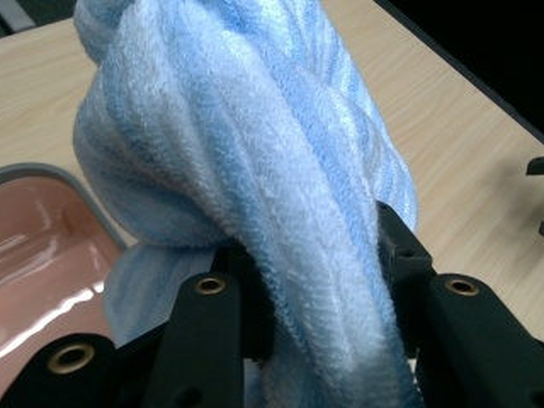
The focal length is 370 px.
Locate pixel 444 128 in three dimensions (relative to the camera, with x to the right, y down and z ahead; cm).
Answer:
(22.8, -10.0, 48.1)

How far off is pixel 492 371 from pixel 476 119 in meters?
0.535

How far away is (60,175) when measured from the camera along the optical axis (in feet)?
0.800

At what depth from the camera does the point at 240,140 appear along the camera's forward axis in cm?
7.8

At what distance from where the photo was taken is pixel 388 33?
1.798ft

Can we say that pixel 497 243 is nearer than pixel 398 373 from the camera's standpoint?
No

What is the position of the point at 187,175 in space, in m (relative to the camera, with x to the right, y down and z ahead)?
(-0.019, -0.006, 0.084)

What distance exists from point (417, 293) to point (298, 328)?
0.088 feet

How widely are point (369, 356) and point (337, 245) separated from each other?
21 mm

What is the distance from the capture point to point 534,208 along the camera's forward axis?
0.447m

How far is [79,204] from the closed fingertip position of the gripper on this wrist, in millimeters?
212

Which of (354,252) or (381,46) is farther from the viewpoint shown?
(381,46)

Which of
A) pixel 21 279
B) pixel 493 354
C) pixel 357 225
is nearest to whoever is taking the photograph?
pixel 493 354

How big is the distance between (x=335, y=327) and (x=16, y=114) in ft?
1.312

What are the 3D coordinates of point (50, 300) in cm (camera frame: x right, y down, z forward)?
(-17.2, 7.5, 28.9)

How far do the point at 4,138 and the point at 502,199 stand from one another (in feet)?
1.768

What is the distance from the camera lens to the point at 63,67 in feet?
1.288

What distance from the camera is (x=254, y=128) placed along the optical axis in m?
0.078

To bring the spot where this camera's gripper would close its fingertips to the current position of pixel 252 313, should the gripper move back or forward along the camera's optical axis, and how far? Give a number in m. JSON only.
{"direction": "back", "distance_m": 0.033}

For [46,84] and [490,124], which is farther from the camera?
[490,124]

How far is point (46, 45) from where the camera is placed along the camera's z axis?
0.402 metres

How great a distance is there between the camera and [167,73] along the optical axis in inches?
3.30

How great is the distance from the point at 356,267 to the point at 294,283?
12 mm

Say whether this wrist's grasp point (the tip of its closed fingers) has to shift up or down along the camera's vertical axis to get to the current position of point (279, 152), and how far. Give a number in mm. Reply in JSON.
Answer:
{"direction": "up", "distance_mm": 18}

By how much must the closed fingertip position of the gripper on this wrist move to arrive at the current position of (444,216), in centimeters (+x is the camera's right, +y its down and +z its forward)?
(18.2, 0.7, 29.6)

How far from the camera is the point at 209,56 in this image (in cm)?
8.3

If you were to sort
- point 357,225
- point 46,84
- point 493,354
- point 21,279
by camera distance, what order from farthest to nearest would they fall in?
point 46,84
point 21,279
point 357,225
point 493,354
